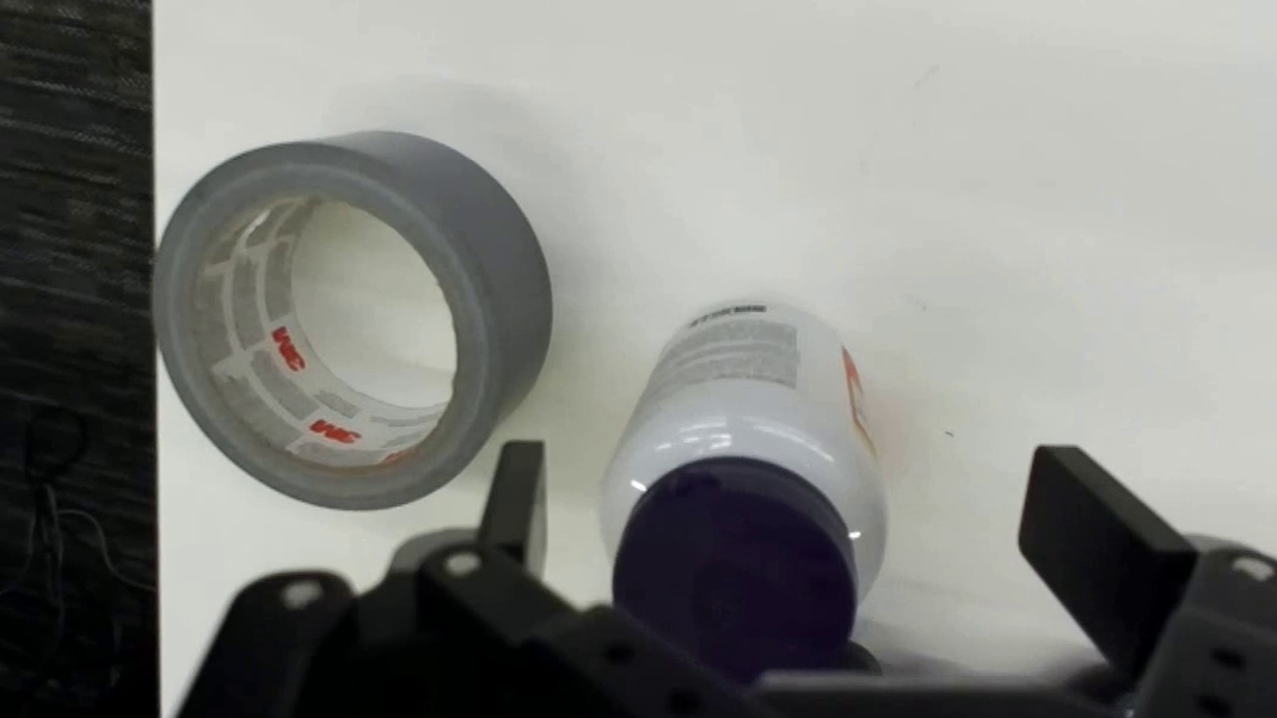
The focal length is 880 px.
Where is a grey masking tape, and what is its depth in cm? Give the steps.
Position in the image: (352, 453)
Edges: (160, 351), (550, 294)
Apparent span = √((550 - 160)² + (351 - 294)²) = 394 px
Actual span ≈ 11.1 cm
Depth = focal length · actual span / apparent span = 880 · 11.1 / 394 = 24.8 cm
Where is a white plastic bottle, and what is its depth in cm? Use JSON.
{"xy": [746, 507], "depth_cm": 16.1}
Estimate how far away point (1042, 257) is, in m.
0.24
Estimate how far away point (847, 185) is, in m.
0.25
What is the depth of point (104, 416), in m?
1.25
